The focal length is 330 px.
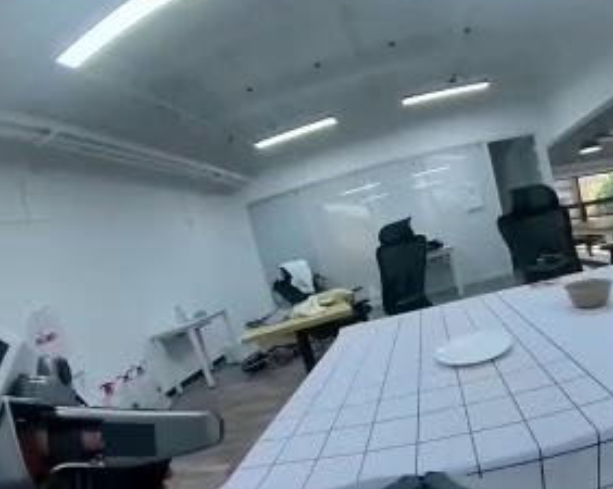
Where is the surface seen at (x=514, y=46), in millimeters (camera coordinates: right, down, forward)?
(2938, -3318, 4253)

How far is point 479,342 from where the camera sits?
57.4cm

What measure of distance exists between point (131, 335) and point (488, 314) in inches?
148.44

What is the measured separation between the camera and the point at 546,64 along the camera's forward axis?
4023 mm

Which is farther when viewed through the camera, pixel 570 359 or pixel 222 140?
pixel 222 140

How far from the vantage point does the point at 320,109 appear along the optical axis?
5961 millimetres

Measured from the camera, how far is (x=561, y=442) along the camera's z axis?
0.732 feet

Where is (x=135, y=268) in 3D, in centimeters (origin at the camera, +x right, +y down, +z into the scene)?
(-201.5, 22.3, 398.3)

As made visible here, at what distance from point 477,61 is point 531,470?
606.9 centimetres

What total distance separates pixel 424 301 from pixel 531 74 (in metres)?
5.044

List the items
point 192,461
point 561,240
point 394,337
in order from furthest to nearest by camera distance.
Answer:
1. point 192,461
2. point 561,240
3. point 394,337

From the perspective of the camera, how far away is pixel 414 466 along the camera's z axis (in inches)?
11.58

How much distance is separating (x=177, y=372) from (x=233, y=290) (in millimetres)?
1803

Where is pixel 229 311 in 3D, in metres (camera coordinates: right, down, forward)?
(-1.208, 1.000, 5.214)

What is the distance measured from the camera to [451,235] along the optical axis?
5207 mm

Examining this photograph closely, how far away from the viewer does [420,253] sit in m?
2.233

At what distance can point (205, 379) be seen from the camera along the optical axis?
412.9 cm

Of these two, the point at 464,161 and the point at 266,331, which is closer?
the point at 266,331

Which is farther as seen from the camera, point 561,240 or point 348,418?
point 561,240

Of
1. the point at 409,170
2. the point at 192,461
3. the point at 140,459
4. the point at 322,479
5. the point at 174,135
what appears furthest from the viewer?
the point at 409,170

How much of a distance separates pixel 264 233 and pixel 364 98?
294.5 cm

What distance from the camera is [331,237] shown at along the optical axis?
590.8cm

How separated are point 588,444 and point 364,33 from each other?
16.390ft
